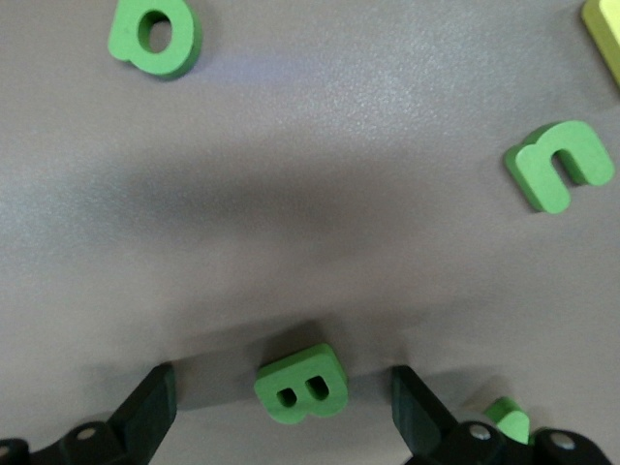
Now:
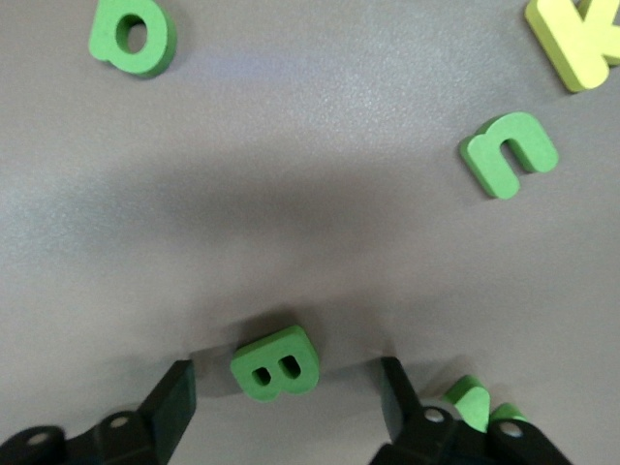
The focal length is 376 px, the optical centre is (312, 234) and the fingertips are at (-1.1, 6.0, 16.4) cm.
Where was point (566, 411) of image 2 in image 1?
[609, 437]
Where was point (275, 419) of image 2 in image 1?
[299, 441]
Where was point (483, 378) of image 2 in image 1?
[521, 400]
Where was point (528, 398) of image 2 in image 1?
[568, 422]
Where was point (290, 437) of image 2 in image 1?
[311, 457]
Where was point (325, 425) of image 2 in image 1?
[351, 448]
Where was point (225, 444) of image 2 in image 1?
out of view
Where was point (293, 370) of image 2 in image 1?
[320, 392]
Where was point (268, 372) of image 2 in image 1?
[294, 393]
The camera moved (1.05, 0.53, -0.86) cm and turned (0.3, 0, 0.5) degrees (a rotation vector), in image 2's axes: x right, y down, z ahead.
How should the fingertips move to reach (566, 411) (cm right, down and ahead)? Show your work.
Same point in image 1: (609, 437)
Lens distortion: small
Corrected for the turn = (609, 437) rotated by (-0.3, 0, -0.5) degrees = (612, 437)
Disparity in x = 612 - 566 = 46 px
Pixels from centre = 612 - 312 = 300 px
Depth = (focal length * move right - pixels from centre * move ahead) / disparity = (376 * 1.05 - 300 * (-0.86)) / 46 = (394.8 - (-258)) / 46 = 652.8 / 46 = 14.2 cm
Right of the camera: about 9.7 cm
Down from the camera: about 6.8 cm
From the fingertips = (right, down, depth) - fingertips = (9.7, 6.8, 14.2) - (-1.1, 6.0, 16.4) = (10.8, 0.8, -2.2) cm
Between the fingers? no
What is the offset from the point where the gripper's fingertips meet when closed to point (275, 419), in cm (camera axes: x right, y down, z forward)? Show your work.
Same point in image 1: (299, 441)
Lens distortion: small
Corrected for the turn = (299, 441) rotated by (-0.3, 0, -0.5) degrees = (301, 444)
Disparity in x = 301 - 275 = 26 px
Pixels from centre = 301 - 312 = -11 px
Depth = (focal length * move right - pixels from centre * move ahead) / disparity = (376 * 1.05 - (-11) * (-0.86)) / 26 = (394.8 - 9.46) / 26 = 385.34 / 26 = 14.8 cm
Right of the camera = (x - centre x) * depth / focal length = (275 - 312) * 14.8 / 376 = -1.5 cm
Down from the camera = (y - centre y) * depth / focal length = (419 - 234) * 14.8 / 376 = 7.3 cm
From the fingertips = (right, down, depth) - fingertips = (-1.5, 7.3, 14.8) - (-1.1, 6.0, 16.4) = (-0.4, 1.3, -1.6) cm
Between the fingers? maybe
